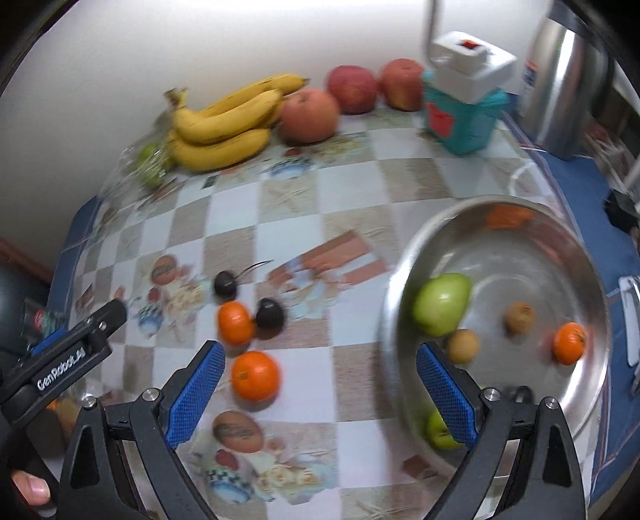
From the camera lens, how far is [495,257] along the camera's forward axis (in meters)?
0.179

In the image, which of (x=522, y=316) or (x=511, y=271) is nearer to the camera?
(x=522, y=316)

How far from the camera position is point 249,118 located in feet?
0.821

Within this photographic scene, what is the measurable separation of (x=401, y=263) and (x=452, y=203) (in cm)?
10.3

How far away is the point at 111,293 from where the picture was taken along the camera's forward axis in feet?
0.900

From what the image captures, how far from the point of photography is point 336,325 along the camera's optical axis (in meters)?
0.194

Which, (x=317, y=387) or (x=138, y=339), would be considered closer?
(x=317, y=387)

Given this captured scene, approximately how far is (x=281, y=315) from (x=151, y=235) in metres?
0.244

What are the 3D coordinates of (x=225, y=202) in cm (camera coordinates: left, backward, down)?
(11.1, -26.7, -8.7)

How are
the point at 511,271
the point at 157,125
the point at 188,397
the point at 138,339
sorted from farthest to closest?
1. the point at 157,125
2. the point at 138,339
3. the point at 511,271
4. the point at 188,397

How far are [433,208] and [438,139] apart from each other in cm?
11.3

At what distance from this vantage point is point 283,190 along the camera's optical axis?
254mm

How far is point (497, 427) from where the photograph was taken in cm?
4.9

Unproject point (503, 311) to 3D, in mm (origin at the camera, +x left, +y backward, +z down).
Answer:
(-157, -164, 31)

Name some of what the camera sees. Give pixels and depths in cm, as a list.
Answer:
- green pear-like fruit (442, 303): 14.8 cm
- checkered tablecloth (312, 208): 23.7 cm

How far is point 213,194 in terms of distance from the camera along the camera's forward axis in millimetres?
278

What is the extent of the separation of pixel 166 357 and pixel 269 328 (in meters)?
0.135

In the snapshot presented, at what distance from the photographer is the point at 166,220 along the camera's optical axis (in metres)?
0.287
